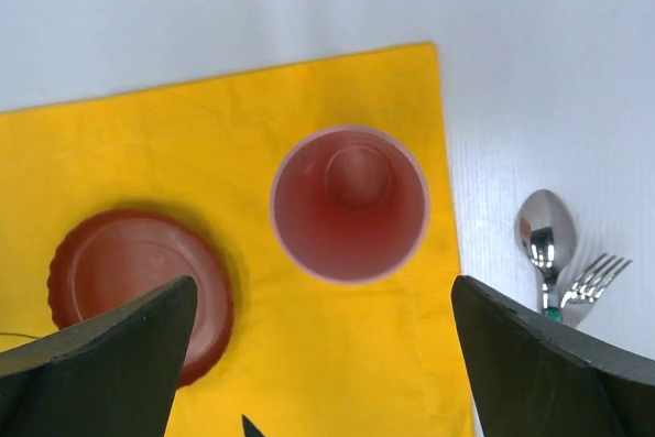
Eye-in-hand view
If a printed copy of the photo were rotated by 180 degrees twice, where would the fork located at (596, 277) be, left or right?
right
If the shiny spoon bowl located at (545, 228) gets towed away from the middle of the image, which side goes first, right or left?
right
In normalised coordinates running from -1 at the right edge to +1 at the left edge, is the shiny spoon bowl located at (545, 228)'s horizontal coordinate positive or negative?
negative
